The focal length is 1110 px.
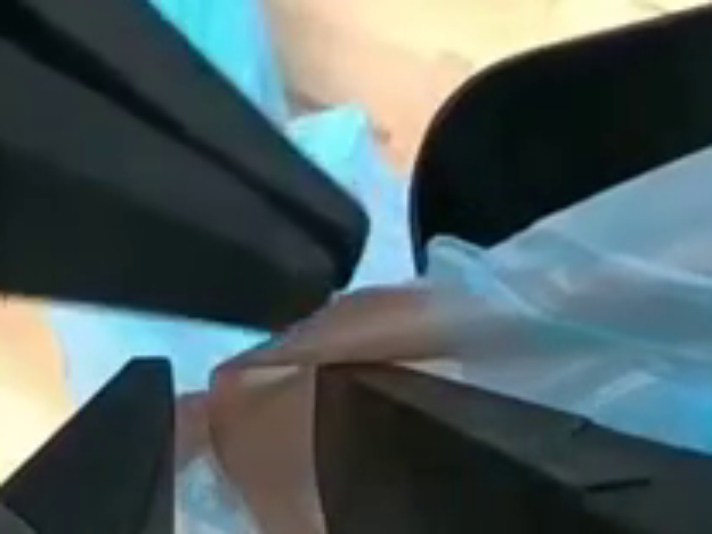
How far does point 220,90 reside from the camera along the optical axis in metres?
0.116

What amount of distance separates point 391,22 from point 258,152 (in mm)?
339

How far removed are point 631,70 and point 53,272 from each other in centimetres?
10.1

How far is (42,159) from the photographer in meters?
0.106

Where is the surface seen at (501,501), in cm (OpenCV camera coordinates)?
(0.8, 1.4, 7.0)

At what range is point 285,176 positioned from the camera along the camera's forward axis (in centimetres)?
11.3

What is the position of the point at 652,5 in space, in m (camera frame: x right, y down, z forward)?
(0.102, -0.094, 0.416)

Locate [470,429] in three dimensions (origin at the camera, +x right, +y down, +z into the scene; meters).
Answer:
(0.007, 0.010, 0.075)

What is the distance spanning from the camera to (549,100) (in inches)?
7.07

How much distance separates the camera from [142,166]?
110 millimetres

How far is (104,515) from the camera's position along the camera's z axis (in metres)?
0.068

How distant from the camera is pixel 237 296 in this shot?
4.56 inches

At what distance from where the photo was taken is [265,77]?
405 millimetres

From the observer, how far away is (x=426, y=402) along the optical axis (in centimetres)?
8.4

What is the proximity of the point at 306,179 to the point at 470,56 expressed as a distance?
0.326m
